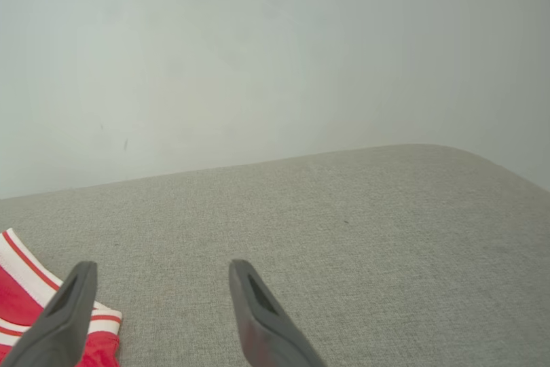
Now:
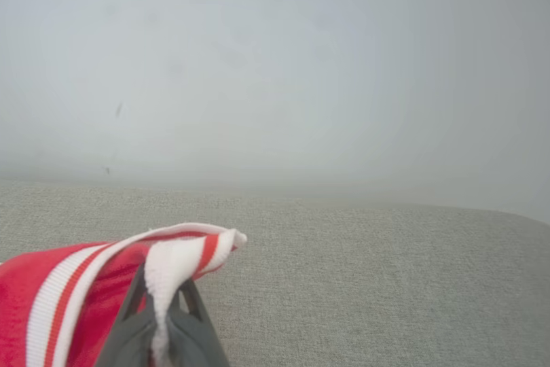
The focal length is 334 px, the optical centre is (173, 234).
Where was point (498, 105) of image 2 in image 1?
[466, 69]
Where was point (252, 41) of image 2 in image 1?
[276, 73]
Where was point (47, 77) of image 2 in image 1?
[152, 128]
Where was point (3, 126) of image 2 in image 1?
[124, 169]
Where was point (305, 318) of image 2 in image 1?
[352, 183]
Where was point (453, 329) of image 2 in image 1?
[461, 177]
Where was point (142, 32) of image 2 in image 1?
[208, 86]
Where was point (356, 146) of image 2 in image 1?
[373, 126]
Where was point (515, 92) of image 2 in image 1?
[474, 56]
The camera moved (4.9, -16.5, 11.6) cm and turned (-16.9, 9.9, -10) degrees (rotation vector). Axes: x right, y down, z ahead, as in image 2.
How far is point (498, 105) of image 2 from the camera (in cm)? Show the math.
Match in image 1: (466, 69)
Lens distortion: too large to triangulate
Estimated depth ~ 33.0 cm
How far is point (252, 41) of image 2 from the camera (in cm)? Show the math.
Match in image 1: (276, 73)
Lens distortion: small
Corrected for the turn = (276, 73) rotated by (16.9, -9.9, 10) degrees = (269, -39)
Disparity in y = -39 - 41 = -80 px
Pixels from centre = -39 - 234 = -273 px
Depth = (focal length * move down - pixels from centre * move ahead) / disparity = (334 * (-16.5) - (-273) * 11.6) / (-80) = (-5511 - (-3166.8)) / (-80) = -2344.2 / (-80) = 29.3 cm
